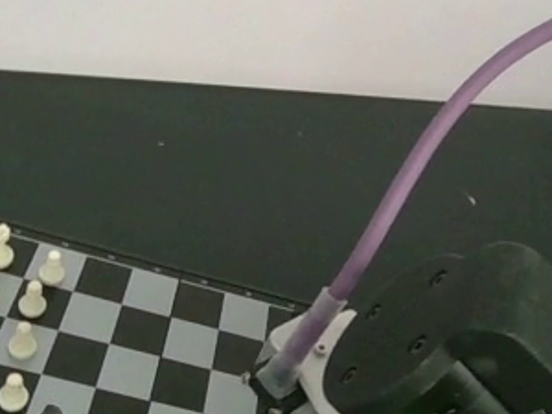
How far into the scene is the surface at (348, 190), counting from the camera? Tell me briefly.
25.2 inches.

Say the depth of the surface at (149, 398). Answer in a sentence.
It's about 16.8 inches away.

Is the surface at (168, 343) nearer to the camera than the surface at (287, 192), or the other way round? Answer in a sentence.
The surface at (168, 343) is closest.

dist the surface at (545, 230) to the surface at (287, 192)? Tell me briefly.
Estimated: 10.4 inches.

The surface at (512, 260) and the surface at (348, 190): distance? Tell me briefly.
About 17.9 inches, straight-line.

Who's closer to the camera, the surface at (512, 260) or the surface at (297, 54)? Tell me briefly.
Going with the surface at (512, 260).

